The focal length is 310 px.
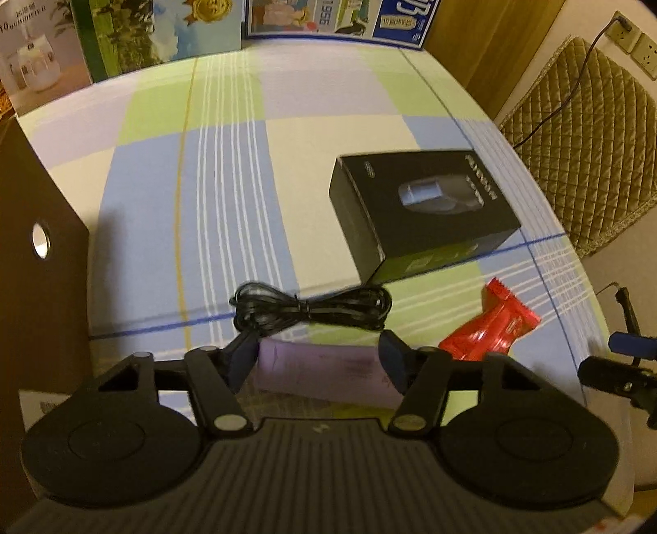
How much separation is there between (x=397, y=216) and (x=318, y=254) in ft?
0.200

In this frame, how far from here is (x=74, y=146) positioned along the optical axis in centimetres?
21.7

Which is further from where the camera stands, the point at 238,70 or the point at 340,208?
the point at 238,70

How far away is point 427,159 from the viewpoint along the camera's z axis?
0.667 feet

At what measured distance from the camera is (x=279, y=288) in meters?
0.193

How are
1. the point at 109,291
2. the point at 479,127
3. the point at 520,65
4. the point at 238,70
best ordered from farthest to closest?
the point at 520,65
the point at 479,127
the point at 238,70
the point at 109,291

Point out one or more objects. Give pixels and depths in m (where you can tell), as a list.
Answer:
- flat pale purple packet [325, 370]: 0.153 m
- dark brown board [37, 255]
- coiled black cable [308, 308]
- black product box [423, 210]: 0.182 m

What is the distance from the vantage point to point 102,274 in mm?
175

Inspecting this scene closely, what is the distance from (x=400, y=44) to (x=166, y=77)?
345mm

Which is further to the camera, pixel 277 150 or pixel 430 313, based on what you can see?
pixel 277 150

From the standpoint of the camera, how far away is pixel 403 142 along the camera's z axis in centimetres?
27.5

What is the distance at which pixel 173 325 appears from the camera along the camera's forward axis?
0.561ft

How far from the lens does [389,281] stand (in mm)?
205

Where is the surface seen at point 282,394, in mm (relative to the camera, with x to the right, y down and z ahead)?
(-22, 77, 165)

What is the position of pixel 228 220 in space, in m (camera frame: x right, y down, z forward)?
(-0.066, -0.028, 0.209)

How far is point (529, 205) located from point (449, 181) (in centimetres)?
15.8

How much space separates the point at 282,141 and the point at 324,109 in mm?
67

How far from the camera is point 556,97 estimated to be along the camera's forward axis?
49.0cm
